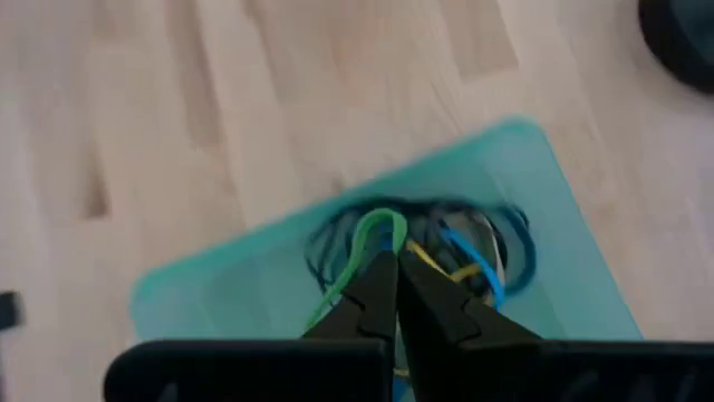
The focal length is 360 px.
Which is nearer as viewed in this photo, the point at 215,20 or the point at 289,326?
the point at 289,326

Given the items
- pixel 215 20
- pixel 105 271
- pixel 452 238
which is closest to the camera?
pixel 452 238

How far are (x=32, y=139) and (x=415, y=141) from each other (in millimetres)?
285

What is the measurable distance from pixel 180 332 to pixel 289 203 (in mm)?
119

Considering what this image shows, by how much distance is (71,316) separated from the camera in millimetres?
254

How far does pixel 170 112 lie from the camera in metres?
0.27

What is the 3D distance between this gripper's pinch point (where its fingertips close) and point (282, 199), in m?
0.17

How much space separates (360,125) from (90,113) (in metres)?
0.20

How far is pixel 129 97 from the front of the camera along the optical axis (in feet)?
0.90

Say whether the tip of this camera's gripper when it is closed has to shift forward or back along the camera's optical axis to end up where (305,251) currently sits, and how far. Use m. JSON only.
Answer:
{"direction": "forward", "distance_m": 0.156}

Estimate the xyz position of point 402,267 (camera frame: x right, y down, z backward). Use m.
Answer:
(0.011, 0.016, -0.094)

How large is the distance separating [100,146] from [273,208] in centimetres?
13.7

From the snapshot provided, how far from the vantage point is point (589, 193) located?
0.28 metres

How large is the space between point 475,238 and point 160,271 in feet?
0.75

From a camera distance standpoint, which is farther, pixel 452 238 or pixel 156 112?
pixel 156 112

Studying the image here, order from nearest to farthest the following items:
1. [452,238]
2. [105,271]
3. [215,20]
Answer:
[452,238] → [105,271] → [215,20]

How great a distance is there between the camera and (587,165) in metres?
0.28

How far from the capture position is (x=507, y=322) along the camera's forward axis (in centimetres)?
6.5

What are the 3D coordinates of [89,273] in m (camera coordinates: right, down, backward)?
(-0.194, 0.049, -0.258)

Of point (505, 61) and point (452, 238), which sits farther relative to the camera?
point (505, 61)

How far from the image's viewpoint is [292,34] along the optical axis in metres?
0.28

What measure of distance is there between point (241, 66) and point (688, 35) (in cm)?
33.4

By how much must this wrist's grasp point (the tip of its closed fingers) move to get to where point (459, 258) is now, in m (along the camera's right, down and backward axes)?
(0.052, 0.016, -0.123)

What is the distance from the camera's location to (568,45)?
290 mm

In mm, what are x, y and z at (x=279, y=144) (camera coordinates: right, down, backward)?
(-61, -45, -273)

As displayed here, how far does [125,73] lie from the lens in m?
0.28

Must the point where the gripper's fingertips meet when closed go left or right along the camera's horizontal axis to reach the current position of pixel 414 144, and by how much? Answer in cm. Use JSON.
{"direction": "right", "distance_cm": 3.0}
